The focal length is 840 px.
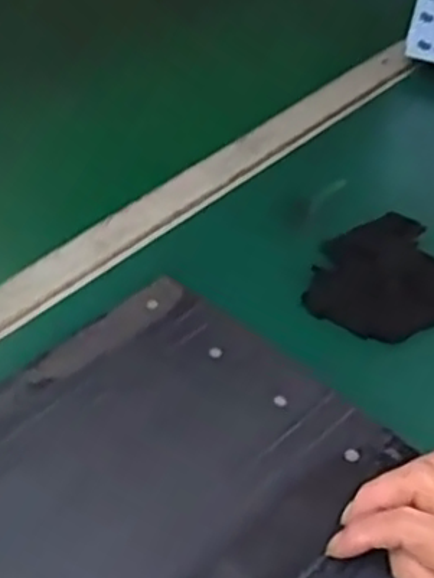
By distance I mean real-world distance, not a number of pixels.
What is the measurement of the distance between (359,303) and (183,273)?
0.403ft

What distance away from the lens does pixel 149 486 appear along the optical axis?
0.452 meters

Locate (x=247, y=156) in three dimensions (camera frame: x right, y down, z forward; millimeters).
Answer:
(24, -110, 714)

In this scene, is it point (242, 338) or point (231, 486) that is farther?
point (242, 338)

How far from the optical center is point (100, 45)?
1.232 meters

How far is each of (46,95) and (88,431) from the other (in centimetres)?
95.6

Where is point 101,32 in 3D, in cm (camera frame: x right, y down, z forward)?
(-16.7, -36.8, 121.7)

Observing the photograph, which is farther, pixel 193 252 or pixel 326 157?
pixel 326 157

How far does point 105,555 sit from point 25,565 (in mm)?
42

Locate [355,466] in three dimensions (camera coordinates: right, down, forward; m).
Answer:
(0.076, 0.098, 0.469)

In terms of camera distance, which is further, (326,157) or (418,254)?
(326,157)

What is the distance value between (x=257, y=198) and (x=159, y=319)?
0.157m

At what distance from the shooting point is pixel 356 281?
58.4 centimetres

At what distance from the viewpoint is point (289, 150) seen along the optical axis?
723 millimetres

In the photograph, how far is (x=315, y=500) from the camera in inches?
17.84

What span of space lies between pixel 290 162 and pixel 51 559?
0.408m

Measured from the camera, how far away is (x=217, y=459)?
46.7 cm

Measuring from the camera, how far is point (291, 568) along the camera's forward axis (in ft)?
1.407

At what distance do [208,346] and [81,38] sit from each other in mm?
823

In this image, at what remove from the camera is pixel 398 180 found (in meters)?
0.709

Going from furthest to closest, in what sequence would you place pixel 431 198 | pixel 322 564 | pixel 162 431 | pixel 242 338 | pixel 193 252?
pixel 431 198, pixel 193 252, pixel 242 338, pixel 162 431, pixel 322 564

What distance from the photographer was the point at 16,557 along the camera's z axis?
1.383 feet

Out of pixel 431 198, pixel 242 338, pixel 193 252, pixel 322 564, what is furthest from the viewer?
pixel 431 198
